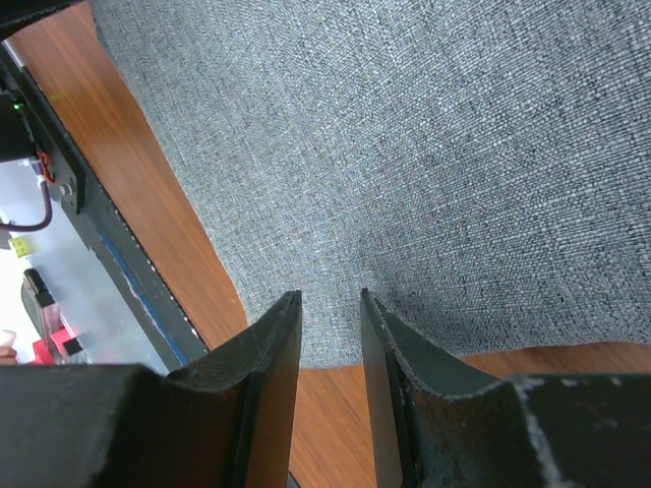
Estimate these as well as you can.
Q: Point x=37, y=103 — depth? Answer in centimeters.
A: Roughly 38.8 cm from the viewpoint.
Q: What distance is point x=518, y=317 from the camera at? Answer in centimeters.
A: It's about 12.8 cm away.
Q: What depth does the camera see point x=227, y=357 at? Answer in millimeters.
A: 85 mm from the camera.
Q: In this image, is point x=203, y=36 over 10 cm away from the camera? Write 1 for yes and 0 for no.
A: 1
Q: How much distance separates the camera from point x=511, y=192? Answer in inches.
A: The depth is 4.6 in.
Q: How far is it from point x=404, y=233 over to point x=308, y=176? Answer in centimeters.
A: Straight line: 5.0 cm.
